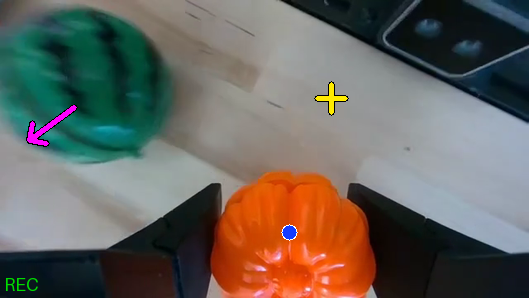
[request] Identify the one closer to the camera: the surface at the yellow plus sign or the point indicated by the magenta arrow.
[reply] the point indicated by the magenta arrow
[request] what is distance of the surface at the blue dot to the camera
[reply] 77 mm
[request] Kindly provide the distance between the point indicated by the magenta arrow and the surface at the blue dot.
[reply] 95 mm
